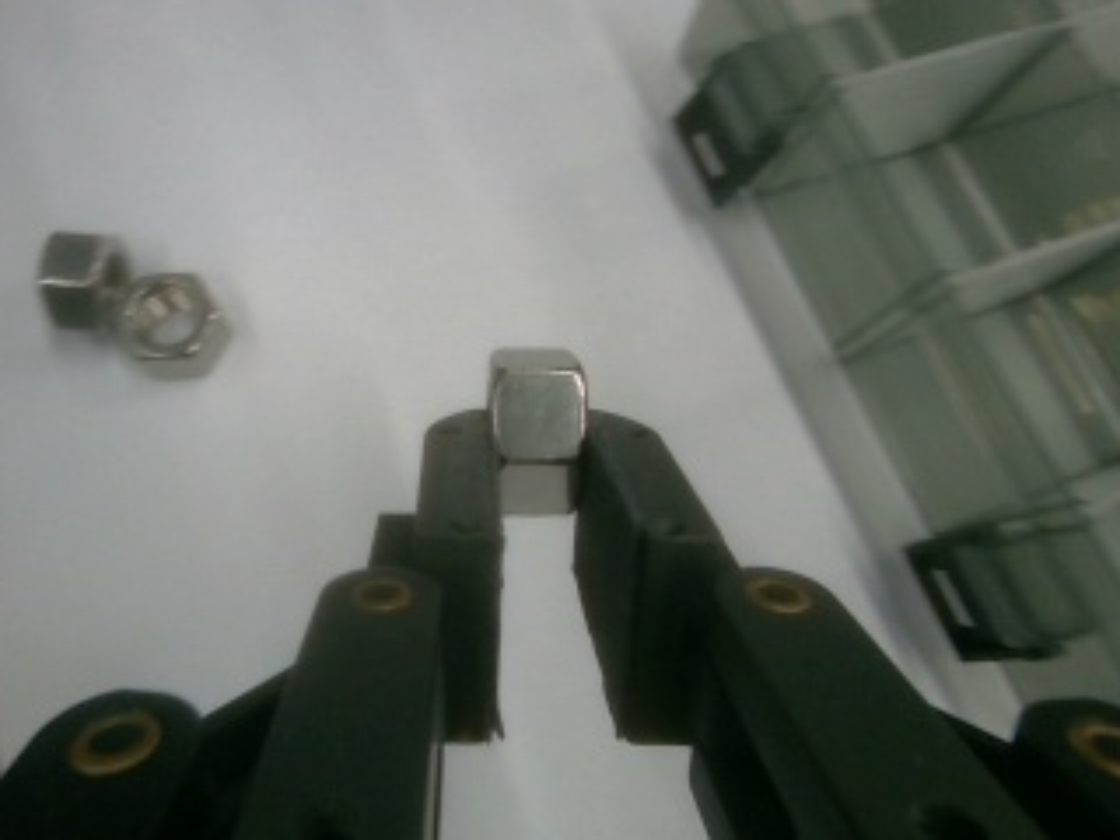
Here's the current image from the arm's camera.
in the image, relative to the shiny hexagonal nut at <169, 316>, is the large nut at <540, 393> left or right?
=> right
So the gripper opens to 4.3 cm. Is the shiny hexagonal nut at <169, 316> too wide for it?
=> No.
With respect to the camera, is the shiny hexagonal nut at <169, 316> moved farther or closer when it's brought to the large nut at <540, 393>?
=> closer
